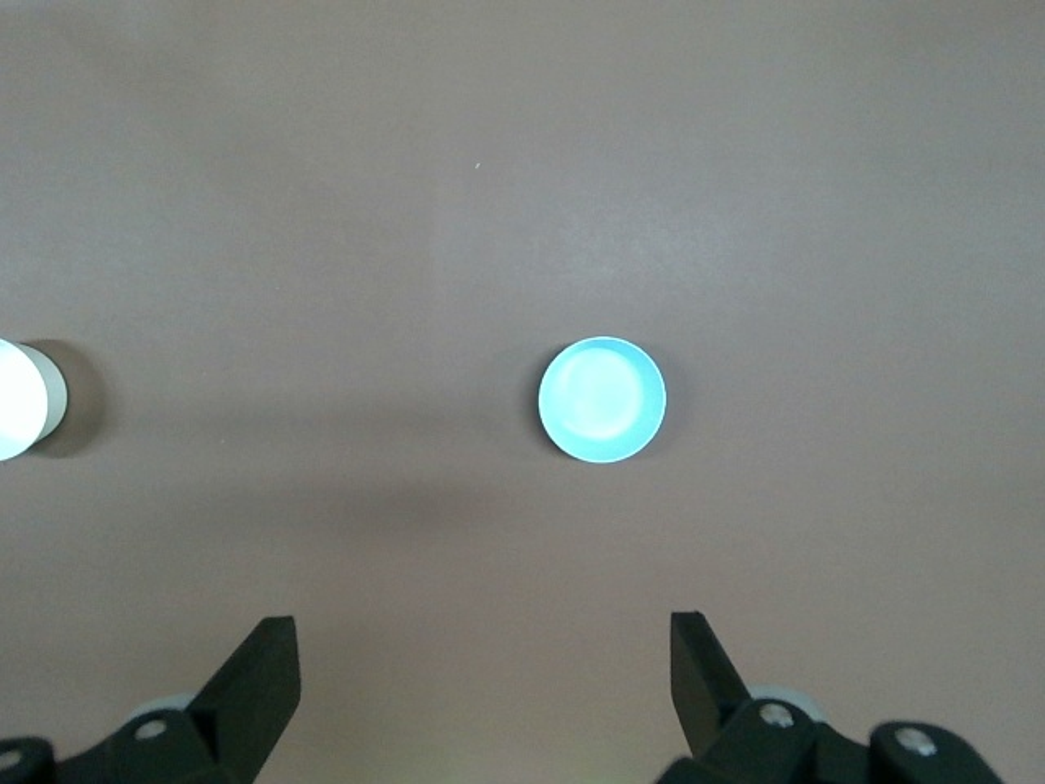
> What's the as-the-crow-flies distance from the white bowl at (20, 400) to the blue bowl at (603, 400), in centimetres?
Roughly 56.0 cm.
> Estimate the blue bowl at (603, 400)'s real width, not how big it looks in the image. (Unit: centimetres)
Somewhere near 12.5 cm.
